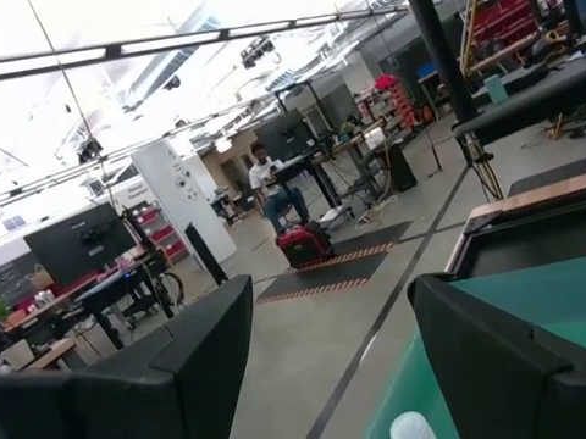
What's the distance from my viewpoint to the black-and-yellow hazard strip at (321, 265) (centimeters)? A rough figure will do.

361

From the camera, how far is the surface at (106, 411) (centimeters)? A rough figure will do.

4

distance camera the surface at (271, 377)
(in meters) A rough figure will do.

2.31

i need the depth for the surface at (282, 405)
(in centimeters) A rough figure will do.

199

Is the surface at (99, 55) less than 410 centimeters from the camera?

yep

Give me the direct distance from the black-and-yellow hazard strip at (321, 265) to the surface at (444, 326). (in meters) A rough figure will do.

3.55

